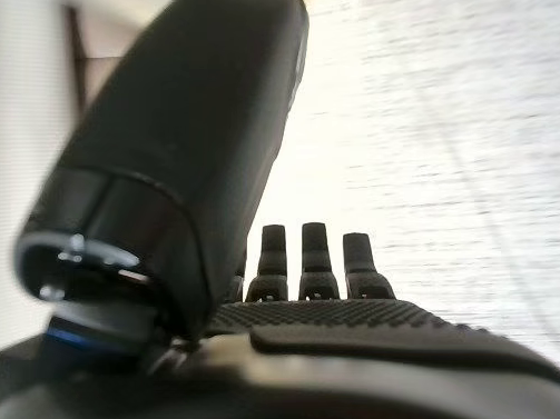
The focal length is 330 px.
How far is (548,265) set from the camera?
53.3 centimetres

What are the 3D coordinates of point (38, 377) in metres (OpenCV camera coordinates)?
(-0.042, 0.029, 0.057)

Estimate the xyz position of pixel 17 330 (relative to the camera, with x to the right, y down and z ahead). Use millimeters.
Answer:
(-281, 130, 349)

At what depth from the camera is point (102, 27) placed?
34.9 centimetres

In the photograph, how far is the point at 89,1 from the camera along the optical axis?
13.30 inches

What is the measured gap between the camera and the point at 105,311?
0.193 ft

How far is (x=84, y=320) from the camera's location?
0.194 feet

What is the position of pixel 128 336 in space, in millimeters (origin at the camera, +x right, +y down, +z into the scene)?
(-26, 22, 58)

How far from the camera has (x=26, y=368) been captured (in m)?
0.06

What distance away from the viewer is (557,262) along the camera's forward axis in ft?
1.74

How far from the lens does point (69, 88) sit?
1.104 ft

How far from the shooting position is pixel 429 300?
0.59m
